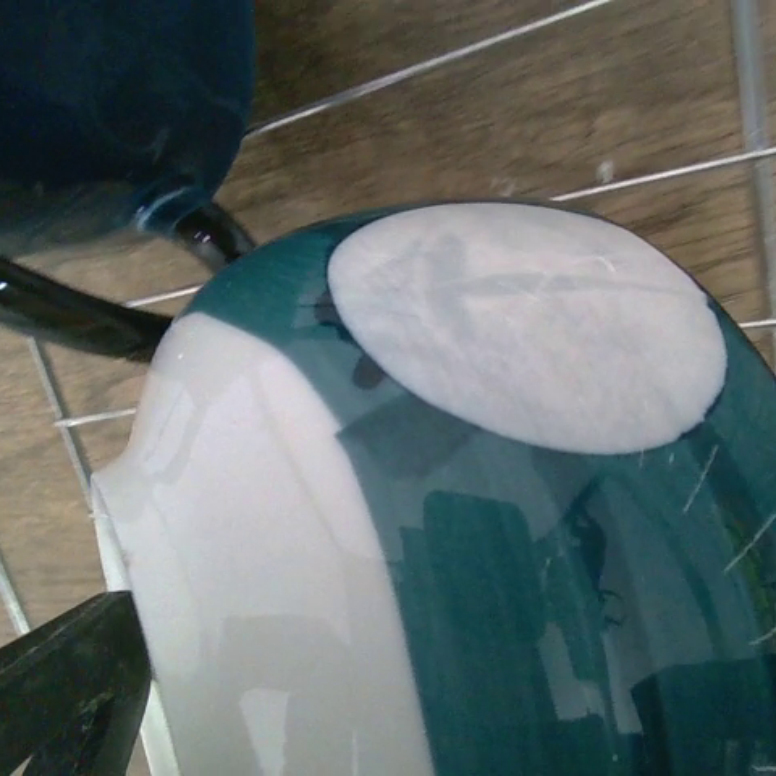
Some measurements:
- For alignment with the small bowl at column 534, row 485, how much vertical motion in the tool frame does the gripper need? A rough figure will do.
- 4 cm up
- How far forward is the dark blue mug at column 67, row 113, measured from the fingertips along where the gripper points? A rough figure will do.
- 4 cm
- Is the dark blue mug at column 67, row 113 right of the gripper or left of it?
- Left
- For alignment with the dark blue mug at column 67, row 113, how much vertical motion in the tool frame does the gripper need? A rough figure will do.
- 7 cm up
